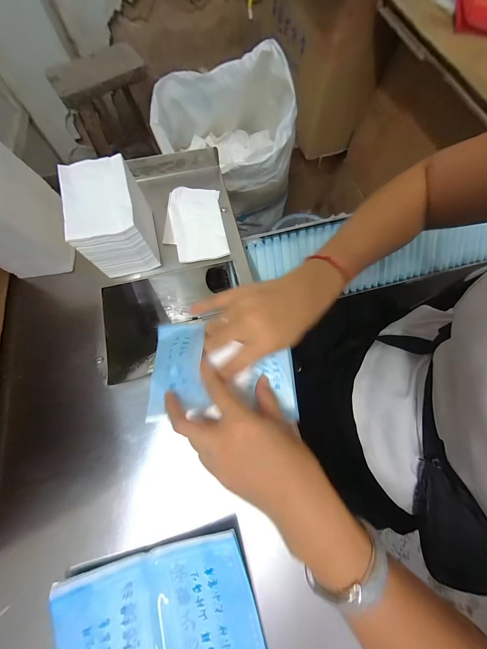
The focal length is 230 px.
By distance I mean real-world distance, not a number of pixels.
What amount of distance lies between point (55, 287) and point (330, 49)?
0.850 m

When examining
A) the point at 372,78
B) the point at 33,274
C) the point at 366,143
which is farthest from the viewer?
the point at 366,143

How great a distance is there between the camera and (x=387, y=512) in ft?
1.187

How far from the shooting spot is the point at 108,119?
1.135m

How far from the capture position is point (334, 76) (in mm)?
651

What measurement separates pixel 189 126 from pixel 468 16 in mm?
657

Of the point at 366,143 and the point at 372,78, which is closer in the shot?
the point at 372,78

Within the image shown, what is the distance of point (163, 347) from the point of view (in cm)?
27.1

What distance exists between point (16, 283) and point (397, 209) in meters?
0.469

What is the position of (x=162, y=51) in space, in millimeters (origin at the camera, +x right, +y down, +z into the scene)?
(-375, -1259, 1069)

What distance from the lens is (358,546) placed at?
0.519 ft

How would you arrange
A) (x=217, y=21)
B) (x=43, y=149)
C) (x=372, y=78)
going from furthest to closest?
(x=43, y=149)
(x=217, y=21)
(x=372, y=78)

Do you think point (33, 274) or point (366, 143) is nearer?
point (33, 274)

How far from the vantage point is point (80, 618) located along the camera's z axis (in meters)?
0.192

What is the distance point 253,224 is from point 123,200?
729mm

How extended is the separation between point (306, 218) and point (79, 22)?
1.166m

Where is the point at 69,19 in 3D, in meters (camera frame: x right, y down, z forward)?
(-0.674, -1.179, 0.895)

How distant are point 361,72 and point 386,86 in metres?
0.095

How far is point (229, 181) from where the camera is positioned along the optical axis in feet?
1.944

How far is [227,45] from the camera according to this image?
110.3cm

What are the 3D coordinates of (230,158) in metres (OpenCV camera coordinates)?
(-0.039, -0.506, 0.708)

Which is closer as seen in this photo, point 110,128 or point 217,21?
point 217,21

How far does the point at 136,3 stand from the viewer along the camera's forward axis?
893 millimetres
